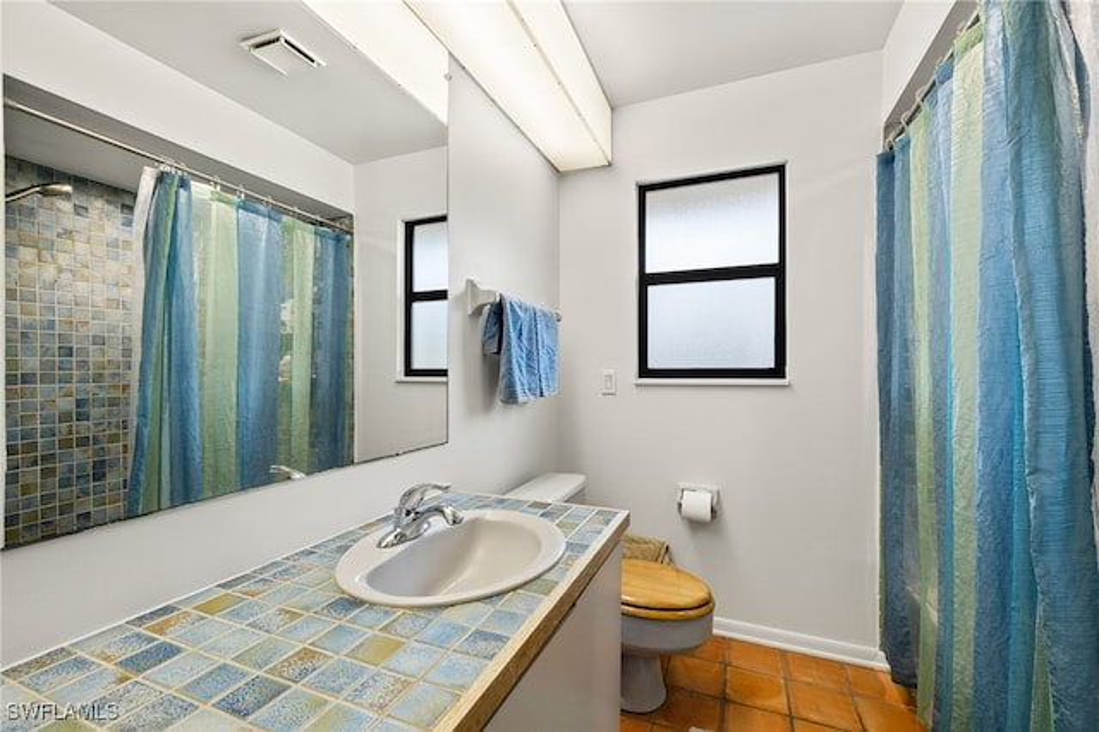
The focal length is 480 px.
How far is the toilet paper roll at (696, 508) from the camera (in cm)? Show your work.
Edges: (678, 507), (715, 507)
Real span ≈ 15.6 cm
Span in pixels = 715 - 678 = 37 px
Depth = focal length * real span / span in pixels = 480 * 15.6 / 37 = 202.4 cm
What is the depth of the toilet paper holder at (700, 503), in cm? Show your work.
Edges: (676, 503), (717, 503)
Real span ≈ 18.2 cm
Span in pixels = 717 - 676 = 41 px
Depth = focal length * real span / span in pixels = 480 * 18.2 / 41 = 213.1 cm
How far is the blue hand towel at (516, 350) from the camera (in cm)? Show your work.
Edges: (514, 298), (514, 405)
Real span ≈ 39.4 cm
Span in pixels = 405 - 298 = 107 px
Depth = focal length * real span / span in pixels = 480 * 39.4 / 107 = 176.7 cm
